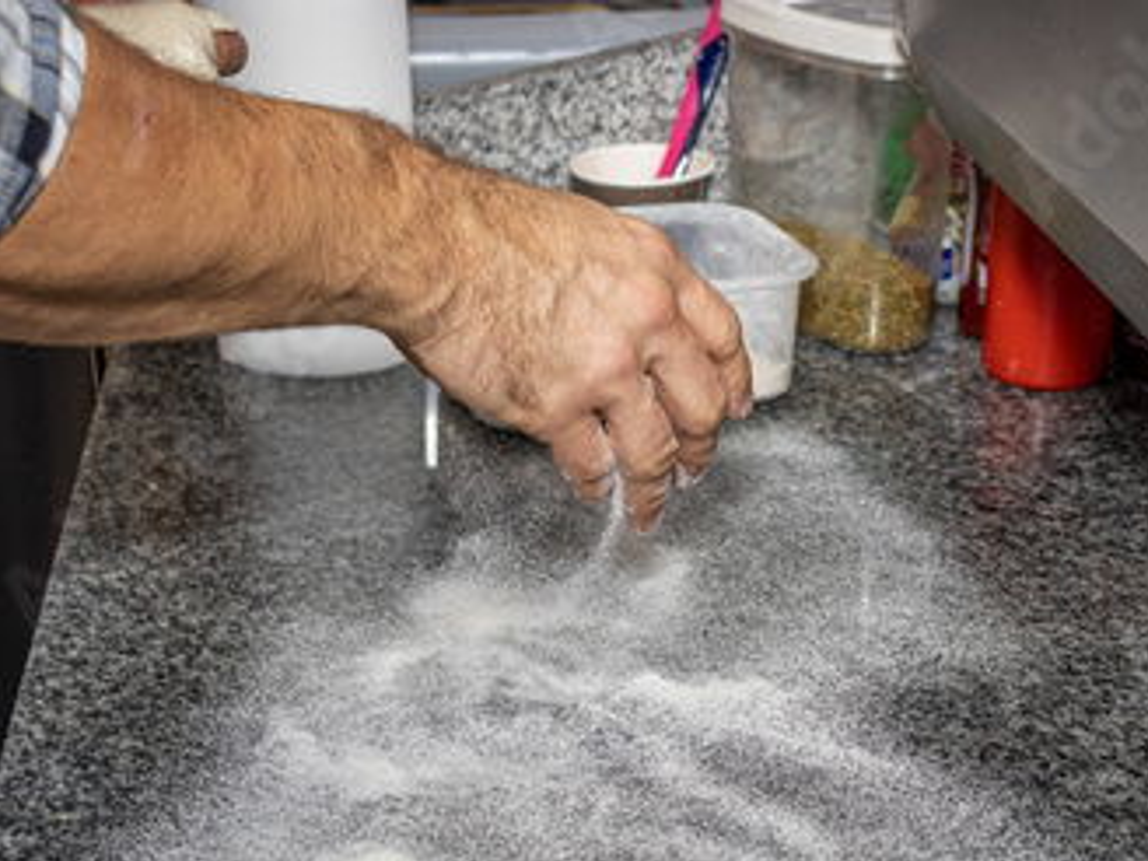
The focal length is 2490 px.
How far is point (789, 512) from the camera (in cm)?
115.8
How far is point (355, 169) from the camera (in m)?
0.895
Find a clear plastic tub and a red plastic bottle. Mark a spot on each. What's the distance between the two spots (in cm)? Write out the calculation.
Clear plastic tub: pixel (743, 278), depth ≈ 123.6 cm
Red plastic bottle: pixel (1041, 309), depth ≈ 126.8 cm
Offset in the image plane ≈ 15.3 cm
Depth offset = 126.8 - 123.6 = 3.2 cm
Total distance = √(offset in the image plane² + depth offset²) = √(15.3² + 3.2²) = 15.6 cm
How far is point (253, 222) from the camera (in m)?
0.847
